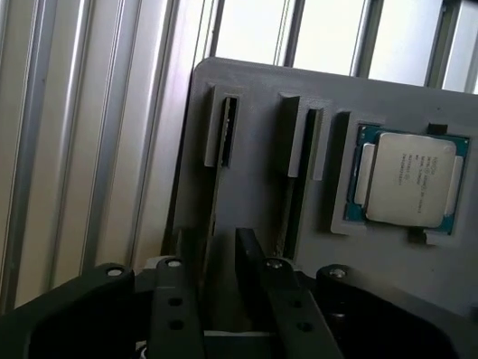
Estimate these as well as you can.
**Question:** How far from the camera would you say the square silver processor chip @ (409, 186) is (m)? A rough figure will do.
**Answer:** around 0.16 m

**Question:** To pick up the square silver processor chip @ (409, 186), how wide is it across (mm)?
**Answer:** around 38 mm

